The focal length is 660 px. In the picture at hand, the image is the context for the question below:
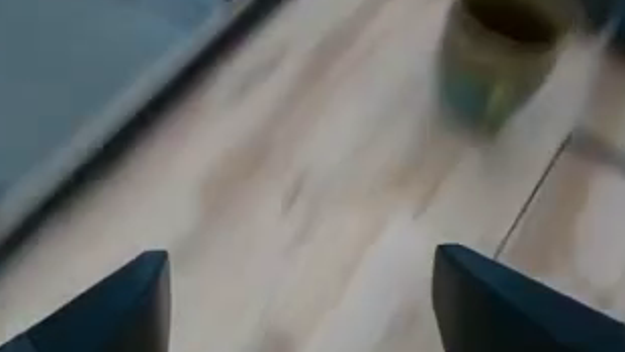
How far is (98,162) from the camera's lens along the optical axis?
1.824ft

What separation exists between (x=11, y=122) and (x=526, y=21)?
1.32 metres

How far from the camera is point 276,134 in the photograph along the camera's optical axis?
1.983ft

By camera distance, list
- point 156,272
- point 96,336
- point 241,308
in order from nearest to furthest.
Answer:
point 96,336, point 156,272, point 241,308

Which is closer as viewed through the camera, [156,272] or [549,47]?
[156,272]

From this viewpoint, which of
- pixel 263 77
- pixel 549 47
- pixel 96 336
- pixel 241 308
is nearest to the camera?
pixel 96 336

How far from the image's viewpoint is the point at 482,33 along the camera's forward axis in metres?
0.60

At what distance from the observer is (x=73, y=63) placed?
167.3 cm

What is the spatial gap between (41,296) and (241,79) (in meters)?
0.28

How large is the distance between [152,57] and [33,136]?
0.39 metres

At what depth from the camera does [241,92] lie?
631mm

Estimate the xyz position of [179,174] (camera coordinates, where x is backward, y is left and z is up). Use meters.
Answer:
(-0.566, 0.118, 0.001)

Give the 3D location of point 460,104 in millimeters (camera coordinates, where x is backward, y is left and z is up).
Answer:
(-599, -128, 64)

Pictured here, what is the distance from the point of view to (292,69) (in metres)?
0.66

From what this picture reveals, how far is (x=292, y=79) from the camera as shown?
0.65 m

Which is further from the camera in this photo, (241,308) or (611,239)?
(611,239)

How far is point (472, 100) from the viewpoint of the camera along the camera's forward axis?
580mm

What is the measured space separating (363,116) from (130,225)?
0.790 feet

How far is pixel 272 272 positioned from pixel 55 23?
59.07 inches

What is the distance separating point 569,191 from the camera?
1.977 ft

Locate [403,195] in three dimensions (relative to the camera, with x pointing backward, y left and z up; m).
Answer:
(-0.581, -0.076, -0.016)

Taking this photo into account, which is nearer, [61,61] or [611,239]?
[611,239]

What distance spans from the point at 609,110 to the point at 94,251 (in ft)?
1.65
